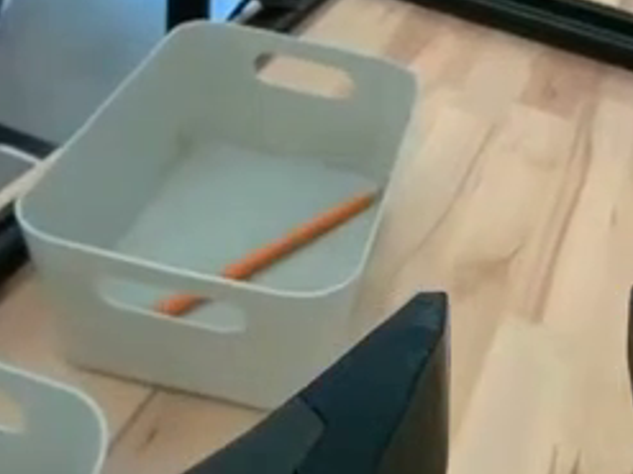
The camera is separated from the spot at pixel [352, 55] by 0.466 meters.
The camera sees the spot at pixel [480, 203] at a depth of 0.505 meters.
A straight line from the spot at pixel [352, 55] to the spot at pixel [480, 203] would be 0.122 meters long.
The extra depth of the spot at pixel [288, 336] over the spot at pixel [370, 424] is 0.270 meters.
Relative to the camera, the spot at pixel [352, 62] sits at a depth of 0.468 meters.
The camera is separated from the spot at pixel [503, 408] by 0.388 meters.
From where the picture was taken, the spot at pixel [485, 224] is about 0.490 meters away.
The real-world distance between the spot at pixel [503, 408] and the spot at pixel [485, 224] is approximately 0.136 meters.
